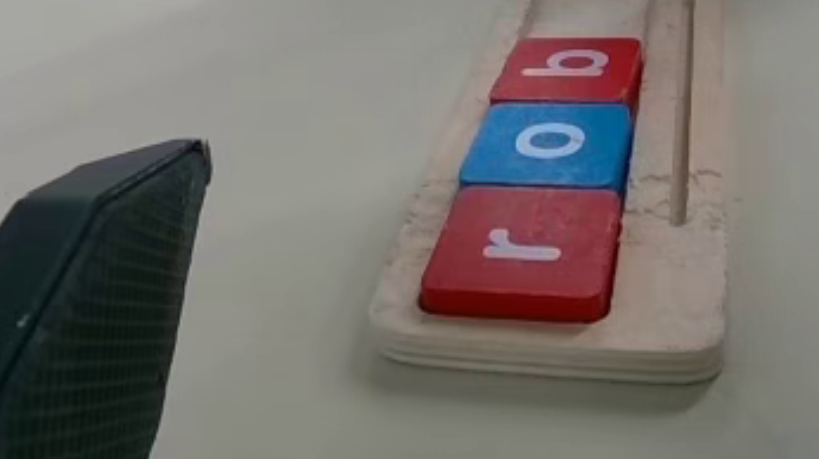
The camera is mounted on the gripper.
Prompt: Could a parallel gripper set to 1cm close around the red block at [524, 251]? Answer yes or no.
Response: No.

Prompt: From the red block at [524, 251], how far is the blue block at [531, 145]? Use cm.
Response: 3cm.

